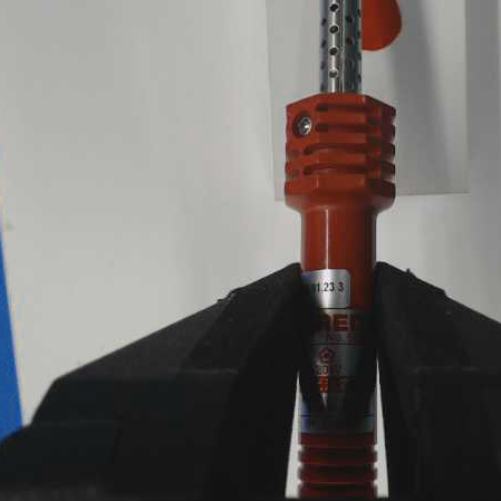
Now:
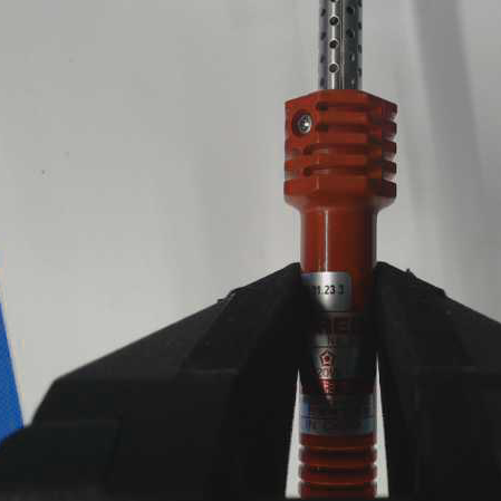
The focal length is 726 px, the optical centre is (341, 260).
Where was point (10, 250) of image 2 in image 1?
hidden
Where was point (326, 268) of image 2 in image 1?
moved
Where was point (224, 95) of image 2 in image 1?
hidden
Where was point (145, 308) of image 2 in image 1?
hidden
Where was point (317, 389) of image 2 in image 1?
moved
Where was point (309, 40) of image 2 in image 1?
hidden
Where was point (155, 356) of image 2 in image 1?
on the gripper
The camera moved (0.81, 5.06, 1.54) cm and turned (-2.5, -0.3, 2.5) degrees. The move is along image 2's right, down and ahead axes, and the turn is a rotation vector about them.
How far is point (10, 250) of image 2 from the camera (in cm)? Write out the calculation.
In image 1: hidden, so can't triangulate
Estimated depth ≈ 21.4 cm
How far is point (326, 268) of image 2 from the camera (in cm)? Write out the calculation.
In image 1: it moved, so can't triangulate
Estimated depth ≈ 15.1 cm
